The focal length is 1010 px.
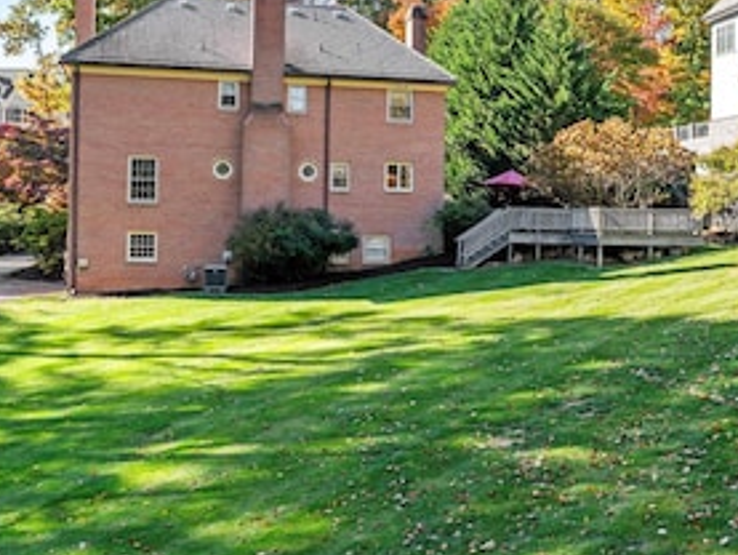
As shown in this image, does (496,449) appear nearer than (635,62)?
Yes

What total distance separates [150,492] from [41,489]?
1477mm

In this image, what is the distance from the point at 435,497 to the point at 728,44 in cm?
3481

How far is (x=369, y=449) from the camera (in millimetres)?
11116

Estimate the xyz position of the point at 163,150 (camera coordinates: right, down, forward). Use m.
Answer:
(-6.20, -3.94, 31.93)

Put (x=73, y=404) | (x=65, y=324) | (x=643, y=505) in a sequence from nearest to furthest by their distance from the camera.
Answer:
(x=643, y=505), (x=73, y=404), (x=65, y=324)

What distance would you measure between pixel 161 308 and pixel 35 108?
21148 mm

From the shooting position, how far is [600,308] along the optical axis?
62.6ft

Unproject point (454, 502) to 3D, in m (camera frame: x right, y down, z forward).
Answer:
(0.76, 1.95, 8.91)

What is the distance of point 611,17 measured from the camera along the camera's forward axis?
1571 inches

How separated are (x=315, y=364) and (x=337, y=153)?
55.3ft

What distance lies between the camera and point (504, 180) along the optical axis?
33.5m

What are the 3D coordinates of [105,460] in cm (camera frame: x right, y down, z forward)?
(-303, 211, 1254)

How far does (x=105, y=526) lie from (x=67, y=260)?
23.0 meters

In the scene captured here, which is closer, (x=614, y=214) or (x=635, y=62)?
(x=614, y=214)

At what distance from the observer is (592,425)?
10616 mm

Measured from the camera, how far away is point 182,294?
30320mm

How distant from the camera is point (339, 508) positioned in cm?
937

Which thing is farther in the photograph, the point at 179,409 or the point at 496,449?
the point at 179,409

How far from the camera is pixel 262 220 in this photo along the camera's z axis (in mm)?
31183

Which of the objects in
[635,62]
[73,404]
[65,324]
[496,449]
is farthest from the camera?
[635,62]

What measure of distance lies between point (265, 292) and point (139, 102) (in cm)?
729

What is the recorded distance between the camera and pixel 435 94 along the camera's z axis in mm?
33701
